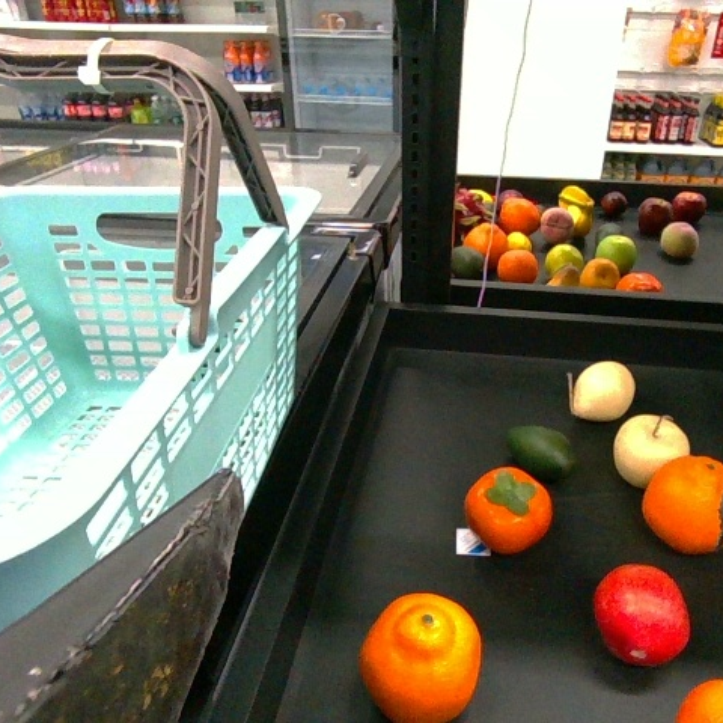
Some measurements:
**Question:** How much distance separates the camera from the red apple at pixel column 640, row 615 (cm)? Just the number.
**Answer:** 48.5

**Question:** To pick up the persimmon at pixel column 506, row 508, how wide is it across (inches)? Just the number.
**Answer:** 3.3

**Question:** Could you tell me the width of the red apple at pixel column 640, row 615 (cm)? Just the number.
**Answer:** 7.6

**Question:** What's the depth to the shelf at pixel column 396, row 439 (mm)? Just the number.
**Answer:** 767

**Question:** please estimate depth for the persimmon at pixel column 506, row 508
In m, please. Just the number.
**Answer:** 0.584

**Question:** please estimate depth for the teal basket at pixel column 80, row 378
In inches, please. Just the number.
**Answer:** 21.4

